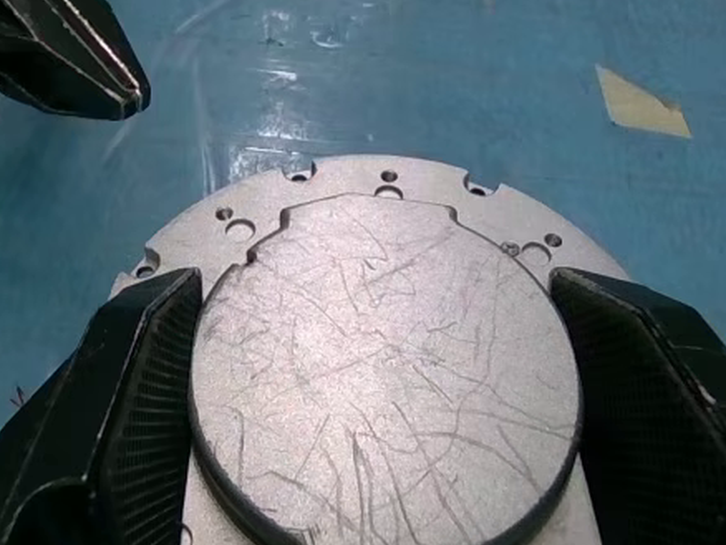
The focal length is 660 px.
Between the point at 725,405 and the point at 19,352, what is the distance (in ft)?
0.412

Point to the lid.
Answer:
[382,386]

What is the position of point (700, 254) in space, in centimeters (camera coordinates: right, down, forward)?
(8.8, -0.5, 17.8)

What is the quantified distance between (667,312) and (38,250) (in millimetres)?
130

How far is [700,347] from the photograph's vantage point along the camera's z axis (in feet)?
0.251

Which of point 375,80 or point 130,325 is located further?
point 375,80

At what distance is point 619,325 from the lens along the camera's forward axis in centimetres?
8.4

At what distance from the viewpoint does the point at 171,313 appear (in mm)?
81

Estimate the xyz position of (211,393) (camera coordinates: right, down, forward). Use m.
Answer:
(-0.019, 0.015, 0.080)

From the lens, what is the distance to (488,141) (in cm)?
18.9

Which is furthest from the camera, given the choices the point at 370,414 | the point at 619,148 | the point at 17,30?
the point at 619,148

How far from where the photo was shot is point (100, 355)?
7.0 cm

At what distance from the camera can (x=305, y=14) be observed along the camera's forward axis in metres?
0.211

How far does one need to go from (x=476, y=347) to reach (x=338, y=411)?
0.068 ft

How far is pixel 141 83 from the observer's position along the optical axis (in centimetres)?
11.2

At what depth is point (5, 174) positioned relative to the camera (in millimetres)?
156

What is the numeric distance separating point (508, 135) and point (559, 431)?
0.417 ft

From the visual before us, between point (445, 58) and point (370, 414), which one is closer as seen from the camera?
point (370, 414)
